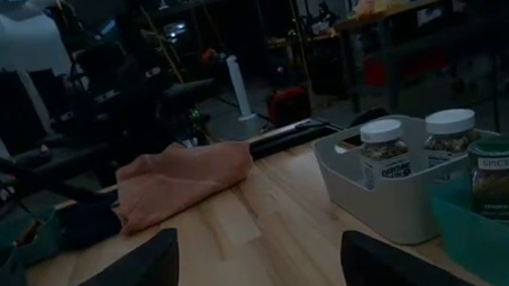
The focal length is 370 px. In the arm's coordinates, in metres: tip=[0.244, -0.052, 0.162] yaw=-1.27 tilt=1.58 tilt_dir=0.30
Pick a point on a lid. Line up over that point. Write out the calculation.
Lid: at (452, 121)
Where the gripper would land: below the image
Gap right in the image: about 0.194 m
Gap up in the image: about 0.261 m
Image right, in the arm's axes = (cos(yaw), sin(yaw)) = (cos(-1.27), sin(-1.27)) = (0.296, -0.955)
Image up, in the arm's axes = (-sin(yaw), cos(yaw)) = (0.955, 0.296)
Move = gap right * image right + gap up * image up = 0.194 * (0.296, -0.955) + 0.261 * (0.955, 0.296) = (0.307, -0.108) m
New position = tip + move = (0.244, -0.052) + (0.307, -0.108) = (0.551, -0.160) m
Distance to move = sqrt(0.307^2 + (-0.108)^2) = 0.325 m
Lined up before moving (within 0.02 m)? 0.325 >= 0.02, so no
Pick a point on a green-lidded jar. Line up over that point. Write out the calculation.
Green-lidded jar: at (502, 155)
Where the gripper would land: below the image
Gap right in the image: about 0.178 m
Gap up in the image: about 0.166 m
Image right, in the arm's axes = (cos(yaw), sin(yaw)) = (cos(-1.27), sin(-1.27)) = (0.296, -0.955)
Image up, in the arm's axes = (-sin(yaw), cos(yaw)) = (0.955, 0.296)
Move = gap right * image right + gap up * image up = 0.178 * (0.296, -0.955) + 0.166 * (0.955, 0.296) = (0.211, -0.121) m
New position = tip + move = (0.244, -0.052) + (0.211, -0.121) = (0.455, -0.173) m
Distance to move = sqrt(0.211^2 + (-0.121)^2) = 0.243 m
Lined up before moving (within 0.02 m)? 0.243 >= 0.02, so no
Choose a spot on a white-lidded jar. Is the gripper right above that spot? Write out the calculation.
White-lidded jar: at (384, 149)
Where the gripper would land: below the image
Gap right in the image: about 0.135 m
Gap up in the image: about 0.289 m
Image right, in the arm's axes = (cos(yaw), sin(yaw)) = (cos(-1.27), sin(-1.27)) = (0.296, -0.955)
Image up, in the arm's axes = (-sin(yaw), cos(yaw)) = (0.955, 0.296)
Move = gap right * image right + gap up * image up = 0.135 * (0.296, -0.955) + 0.289 * (0.955, 0.296) = (0.316, -0.043) m
New position = tip + move = (0.244, -0.052) + (0.316, -0.043) = (0.560, -0.095) m
Distance to move = sqrt(0.316^2 + (-0.043)^2) = 0.319 m
Lined up (within 0.02 m)? 0.319 >= 0.02, so no
